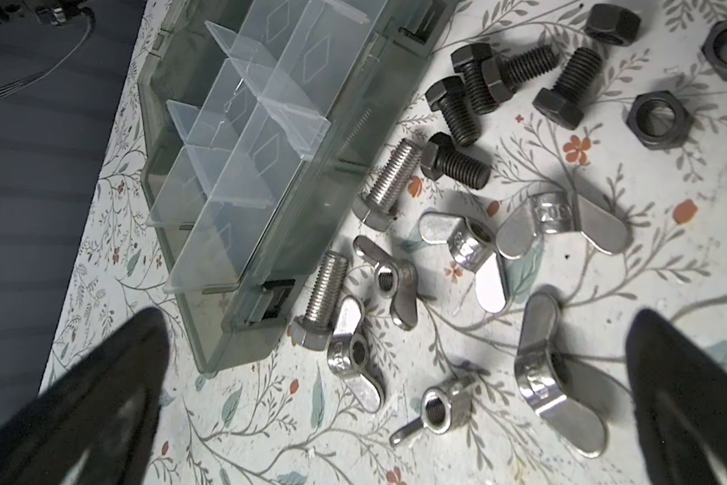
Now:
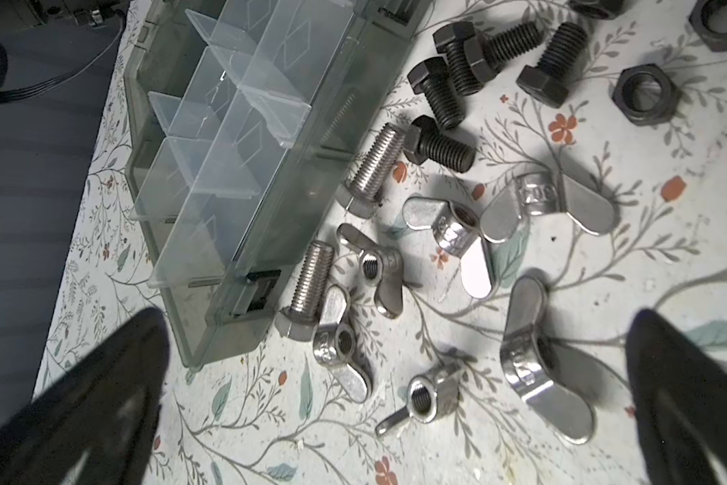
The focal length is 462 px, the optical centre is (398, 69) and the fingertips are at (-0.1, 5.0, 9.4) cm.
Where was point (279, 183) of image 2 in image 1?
[295, 194]
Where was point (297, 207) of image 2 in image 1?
[312, 218]
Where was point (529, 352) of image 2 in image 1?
[543, 367]
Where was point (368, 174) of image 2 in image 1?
[384, 188]
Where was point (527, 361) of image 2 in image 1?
[541, 375]
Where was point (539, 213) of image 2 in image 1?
[554, 231]
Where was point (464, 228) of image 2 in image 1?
[479, 244]
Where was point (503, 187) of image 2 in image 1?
[518, 205]
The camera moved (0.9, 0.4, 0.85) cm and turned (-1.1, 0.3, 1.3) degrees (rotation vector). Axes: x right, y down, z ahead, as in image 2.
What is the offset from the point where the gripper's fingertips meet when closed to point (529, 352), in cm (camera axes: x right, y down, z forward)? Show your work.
Same point in image 1: (543, 367)
Lens distortion: small
With the camera's turn undone = (543, 367) rotated by (1.1, -0.3, -1.3) degrees = (545, 351)
Shift in x = 545 − 529 = 16 px
Pixels from centre = 545 − 398 = 147 px
Depth = (focal length × move right − pixels from centre × move ahead) / shift = (462 × 0.9 − 147 × 0.85) / 16 = (415.8 − 124.95) / 16 = 290.85 / 16 = 18.2 cm
Right of the camera ≈ 5.2 cm
Down from the camera ≈ 10.5 cm
From the fingertips = (right, down, depth) − fingertips = (5.2, 10.5, 18.2) − (-0.1, 5.0, 9.4) = (5.3, 5.5, 8.8) cm
Would the fingertips close on that exact spot? no
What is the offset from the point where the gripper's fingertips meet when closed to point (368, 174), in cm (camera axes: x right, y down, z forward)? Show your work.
Same point in image 1: (384, 188)
Lens distortion: small
With the camera's turn undone = (384, 188) rotated by (1.1, -0.3, -1.3) degrees = (384, 179)
Shift in x = 384 − 368 = 16 px
Pixels from centre = 384 − 398 = -14 px
Depth = (focal length × move right − pixels from centre × move ahead) / shift = (462 × 0.9 − (-14) × 0.85) / 16 = (415.8 − (-11.9)) / 16 = 427.7 / 16 = 26.7 cm
Right of the camera ≈ -1.7 cm
Down from the camera ≈ 5.7 cm
From the fingertips = (right, down, depth) − fingertips = (-1.7, 5.7, 26.7) − (-0.1, 5.0, 9.4) = (-1.6, 0.7, 17.3) cm
Would the fingertips close on that exact spot? no
